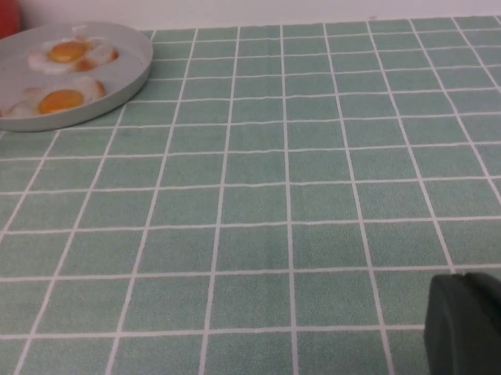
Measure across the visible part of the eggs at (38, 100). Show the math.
Physical span ~ 8.9 cm
Endpoints: (0, 109), (103, 87)
Span in pixels = sqrt((103 - 0)**2 + (109 - 87)**2) = 105 px
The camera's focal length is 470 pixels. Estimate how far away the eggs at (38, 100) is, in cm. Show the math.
Distance from the camera = focal length * physical span / span in pixels = 470 * 8.9 / 105 = 39.8 cm
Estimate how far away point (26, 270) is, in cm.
29.5
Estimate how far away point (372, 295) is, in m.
0.27
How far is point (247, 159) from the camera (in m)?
0.36
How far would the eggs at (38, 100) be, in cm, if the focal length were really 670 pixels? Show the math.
Distance from the camera = focal length * physical span / span in pixels = 670 * 8.9 / 105 = 56.8 cm
